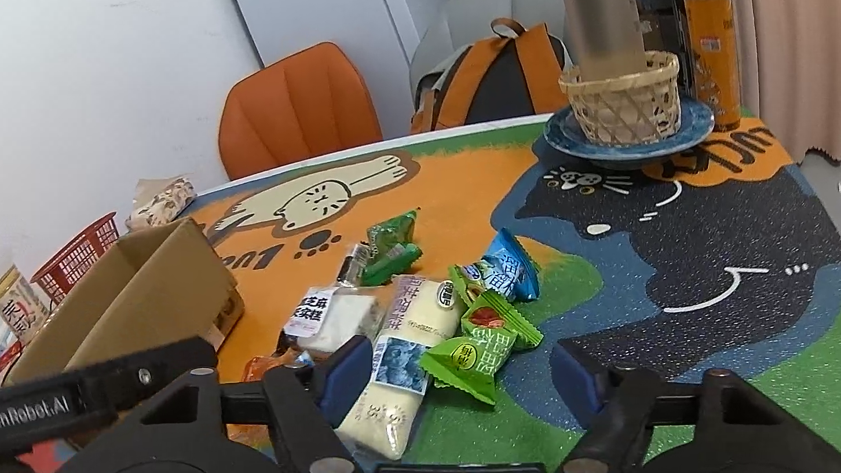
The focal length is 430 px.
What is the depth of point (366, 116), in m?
1.10
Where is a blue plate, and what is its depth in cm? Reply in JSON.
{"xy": [565, 134], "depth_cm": 38.1}
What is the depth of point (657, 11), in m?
2.51
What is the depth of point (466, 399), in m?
0.22
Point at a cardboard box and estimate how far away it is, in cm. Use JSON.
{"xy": [159, 286], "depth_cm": 26.3}
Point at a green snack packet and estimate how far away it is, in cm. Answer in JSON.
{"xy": [465, 364], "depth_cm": 20.9}
